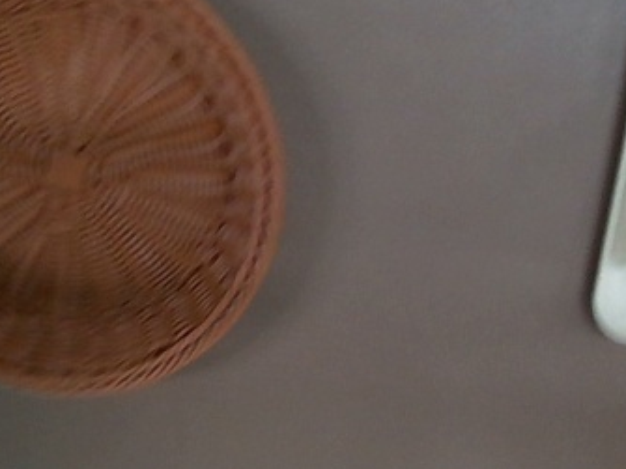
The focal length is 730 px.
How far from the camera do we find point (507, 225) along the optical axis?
0.52m

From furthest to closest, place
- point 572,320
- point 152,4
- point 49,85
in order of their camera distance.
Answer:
point 572,320, point 49,85, point 152,4

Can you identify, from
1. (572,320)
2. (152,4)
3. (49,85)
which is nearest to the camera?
(152,4)

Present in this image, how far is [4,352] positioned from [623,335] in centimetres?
44.0

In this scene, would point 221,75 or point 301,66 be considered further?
point 301,66

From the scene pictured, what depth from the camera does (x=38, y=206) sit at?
50.4 cm

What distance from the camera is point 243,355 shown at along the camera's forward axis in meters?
0.54

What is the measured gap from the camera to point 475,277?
528 millimetres

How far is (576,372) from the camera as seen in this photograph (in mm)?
543

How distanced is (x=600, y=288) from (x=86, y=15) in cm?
40.2

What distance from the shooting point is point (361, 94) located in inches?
19.68

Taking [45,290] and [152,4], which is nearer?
[152,4]

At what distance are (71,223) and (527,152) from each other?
1.061 feet

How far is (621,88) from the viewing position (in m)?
0.50

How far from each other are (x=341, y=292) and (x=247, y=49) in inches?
7.24

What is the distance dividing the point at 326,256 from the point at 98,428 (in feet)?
0.73

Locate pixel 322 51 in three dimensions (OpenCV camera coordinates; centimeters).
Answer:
(0.6, -12.5, 49.4)

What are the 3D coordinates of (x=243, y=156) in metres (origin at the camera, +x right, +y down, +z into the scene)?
(-0.046, -0.052, 0.478)

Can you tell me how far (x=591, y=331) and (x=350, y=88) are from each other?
250mm

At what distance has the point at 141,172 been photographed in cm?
49.7

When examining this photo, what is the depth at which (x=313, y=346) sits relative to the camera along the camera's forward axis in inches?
21.19

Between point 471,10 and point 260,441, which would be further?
point 260,441

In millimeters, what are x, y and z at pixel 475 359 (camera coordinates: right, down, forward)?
(120, 93, 541)
